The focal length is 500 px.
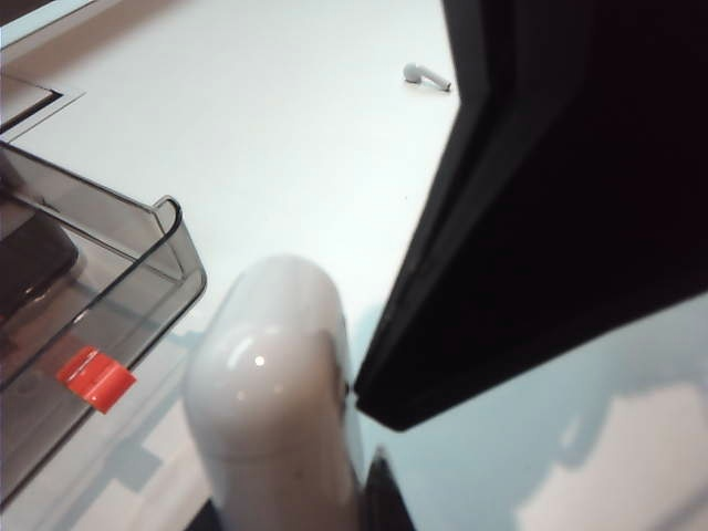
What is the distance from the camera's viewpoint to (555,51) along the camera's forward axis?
6.2cm

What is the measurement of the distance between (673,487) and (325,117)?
31.9 centimetres

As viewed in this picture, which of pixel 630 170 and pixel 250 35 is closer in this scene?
pixel 630 170

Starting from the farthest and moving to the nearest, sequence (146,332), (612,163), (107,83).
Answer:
1. (107,83)
2. (146,332)
3. (612,163)

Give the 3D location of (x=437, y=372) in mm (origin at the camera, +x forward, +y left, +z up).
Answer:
(81, -12, -17)

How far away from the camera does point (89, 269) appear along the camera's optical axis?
1.002 ft

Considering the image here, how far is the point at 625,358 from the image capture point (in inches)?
9.46

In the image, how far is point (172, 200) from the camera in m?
0.20

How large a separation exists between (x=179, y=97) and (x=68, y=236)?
18.0 centimetres

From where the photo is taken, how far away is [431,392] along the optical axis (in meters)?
0.08

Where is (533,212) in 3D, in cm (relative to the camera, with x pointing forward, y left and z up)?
(6.8, -2.3, 0.7)

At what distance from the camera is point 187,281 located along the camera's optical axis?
0.21 m

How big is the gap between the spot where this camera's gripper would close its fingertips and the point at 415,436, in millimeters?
138

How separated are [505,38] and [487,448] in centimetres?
18.1

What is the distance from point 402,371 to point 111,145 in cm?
38.2

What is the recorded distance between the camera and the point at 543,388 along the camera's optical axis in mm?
234

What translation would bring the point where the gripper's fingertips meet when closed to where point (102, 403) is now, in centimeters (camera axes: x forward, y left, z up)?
(7.0, 7.6, -0.7)

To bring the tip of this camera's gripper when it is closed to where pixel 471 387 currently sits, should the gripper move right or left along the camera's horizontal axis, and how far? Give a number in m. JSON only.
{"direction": "right", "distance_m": 0.027}

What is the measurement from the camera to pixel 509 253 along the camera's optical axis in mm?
72

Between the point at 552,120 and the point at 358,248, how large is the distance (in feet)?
0.79

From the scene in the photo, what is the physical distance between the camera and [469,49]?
0.293 ft

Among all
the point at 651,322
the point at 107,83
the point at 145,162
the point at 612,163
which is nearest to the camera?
the point at 612,163

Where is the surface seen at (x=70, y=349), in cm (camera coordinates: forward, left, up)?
(16.5, 9.6, -2.7)

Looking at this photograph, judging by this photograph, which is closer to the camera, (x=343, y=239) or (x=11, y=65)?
(x=343, y=239)

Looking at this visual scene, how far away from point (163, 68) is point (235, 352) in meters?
0.47

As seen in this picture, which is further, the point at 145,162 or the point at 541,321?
the point at 145,162

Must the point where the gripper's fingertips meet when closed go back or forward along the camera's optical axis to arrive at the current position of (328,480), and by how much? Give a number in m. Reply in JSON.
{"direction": "back", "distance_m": 0.026}
